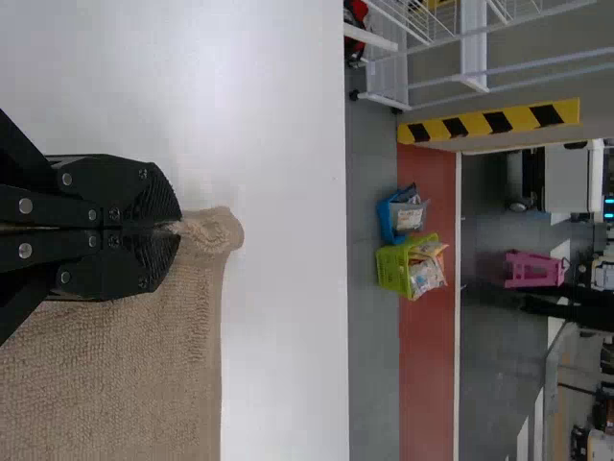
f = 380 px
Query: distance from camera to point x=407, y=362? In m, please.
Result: 2.19 meters
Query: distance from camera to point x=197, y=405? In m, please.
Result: 0.22 meters
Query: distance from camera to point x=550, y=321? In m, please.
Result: 5.70 meters
